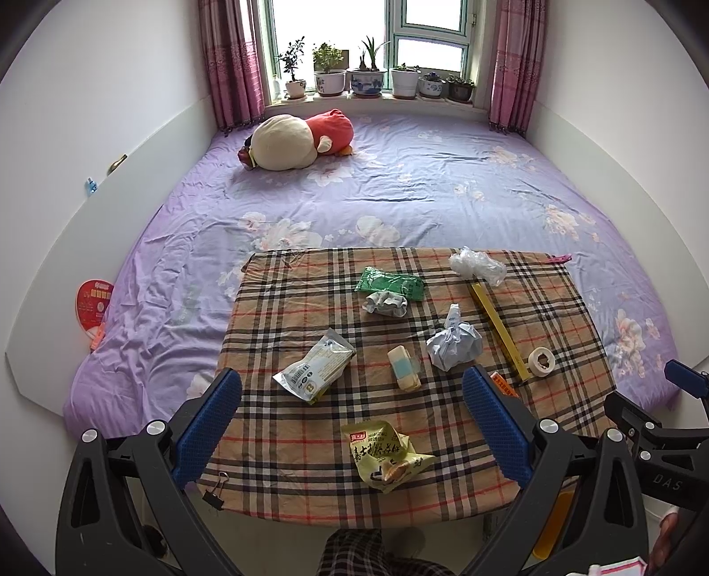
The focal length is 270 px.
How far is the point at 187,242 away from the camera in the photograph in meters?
0.795

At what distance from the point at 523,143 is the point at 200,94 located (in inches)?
81.51

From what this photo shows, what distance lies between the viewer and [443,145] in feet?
4.296

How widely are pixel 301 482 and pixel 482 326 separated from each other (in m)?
0.293

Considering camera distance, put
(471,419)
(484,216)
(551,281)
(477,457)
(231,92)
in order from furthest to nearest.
1. (231,92)
2. (484,216)
3. (551,281)
4. (471,419)
5. (477,457)

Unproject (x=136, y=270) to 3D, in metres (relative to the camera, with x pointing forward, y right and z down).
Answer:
(0.723, -0.752, -0.064)

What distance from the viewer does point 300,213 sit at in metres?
0.908

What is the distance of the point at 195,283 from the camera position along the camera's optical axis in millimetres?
690

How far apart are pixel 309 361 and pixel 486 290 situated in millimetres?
274

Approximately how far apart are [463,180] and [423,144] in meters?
0.387

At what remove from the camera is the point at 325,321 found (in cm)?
35.3

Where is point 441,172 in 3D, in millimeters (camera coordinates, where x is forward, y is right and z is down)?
(1119, 393, -526)

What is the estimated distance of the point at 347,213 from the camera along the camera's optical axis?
0.904m

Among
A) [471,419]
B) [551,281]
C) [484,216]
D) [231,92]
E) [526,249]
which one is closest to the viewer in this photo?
[471,419]

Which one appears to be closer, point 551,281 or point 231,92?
point 551,281

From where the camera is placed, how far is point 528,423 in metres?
0.068

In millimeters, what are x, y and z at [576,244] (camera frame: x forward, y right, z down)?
(820, 888, -177)

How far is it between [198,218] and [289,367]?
0.847 m

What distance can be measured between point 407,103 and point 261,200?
1248mm

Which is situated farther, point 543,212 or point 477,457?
point 543,212

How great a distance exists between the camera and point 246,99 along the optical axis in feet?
4.252

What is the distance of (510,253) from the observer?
431 millimetres

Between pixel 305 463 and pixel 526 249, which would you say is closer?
pixel 305 463
